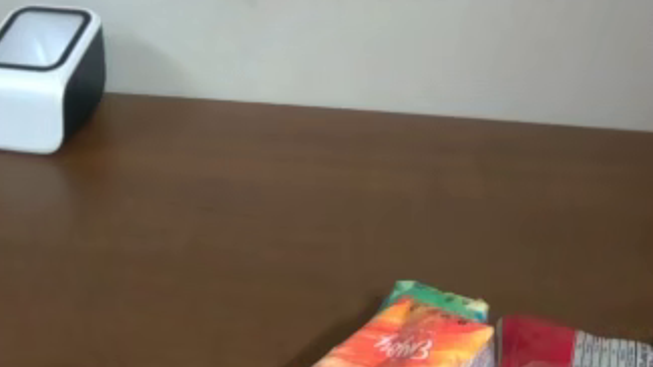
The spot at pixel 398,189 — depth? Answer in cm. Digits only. 50.6
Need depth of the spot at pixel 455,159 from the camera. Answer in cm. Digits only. 55.8
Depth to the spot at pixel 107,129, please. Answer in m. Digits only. 0.560
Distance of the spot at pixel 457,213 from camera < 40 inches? yes
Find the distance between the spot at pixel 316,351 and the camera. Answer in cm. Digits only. 34.7
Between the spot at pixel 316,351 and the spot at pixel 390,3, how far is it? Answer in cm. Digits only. 35.0
